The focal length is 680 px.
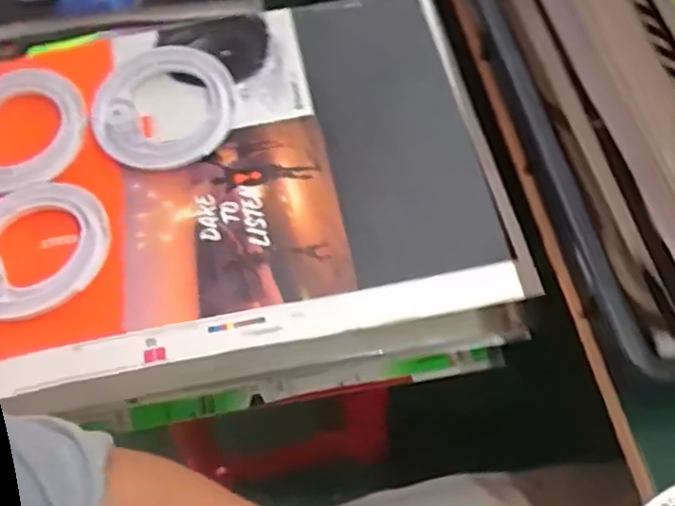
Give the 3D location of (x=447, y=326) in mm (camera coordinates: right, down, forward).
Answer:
(90, 60, 555)

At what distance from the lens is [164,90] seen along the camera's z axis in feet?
2.136

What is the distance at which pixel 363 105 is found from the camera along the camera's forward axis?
2.451 feet

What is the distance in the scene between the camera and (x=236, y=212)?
58.9 centimetres

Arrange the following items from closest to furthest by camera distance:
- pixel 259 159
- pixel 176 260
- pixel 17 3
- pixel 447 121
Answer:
pixel 176 260 < pixel 259 159 < pixel 447 121 < pixel 17 3

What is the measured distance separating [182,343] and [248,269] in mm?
83

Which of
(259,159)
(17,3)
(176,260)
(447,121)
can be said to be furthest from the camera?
(17,3)

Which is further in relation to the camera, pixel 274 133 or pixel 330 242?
pixel 274 133

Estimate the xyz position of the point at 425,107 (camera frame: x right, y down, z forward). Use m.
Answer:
(0.094, -0.156, 0.726)

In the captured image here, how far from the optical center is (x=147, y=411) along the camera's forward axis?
2.150 ft

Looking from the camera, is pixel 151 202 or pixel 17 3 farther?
pixel 17 3

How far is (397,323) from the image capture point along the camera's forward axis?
0.538 m

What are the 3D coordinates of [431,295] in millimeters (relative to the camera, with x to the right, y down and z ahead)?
(75, 34, 543)

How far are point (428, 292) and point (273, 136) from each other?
0.212 meters

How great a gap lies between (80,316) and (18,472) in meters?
0.214

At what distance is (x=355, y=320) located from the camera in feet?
1.750

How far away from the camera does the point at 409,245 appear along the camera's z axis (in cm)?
82.0

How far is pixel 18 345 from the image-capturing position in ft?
1.719

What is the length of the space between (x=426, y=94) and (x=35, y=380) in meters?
0.463

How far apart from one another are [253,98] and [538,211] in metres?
0.285

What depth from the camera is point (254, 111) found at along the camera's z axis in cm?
64.5

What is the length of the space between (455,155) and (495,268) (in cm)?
23.4

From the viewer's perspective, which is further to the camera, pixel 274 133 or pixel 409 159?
pixel 409 159
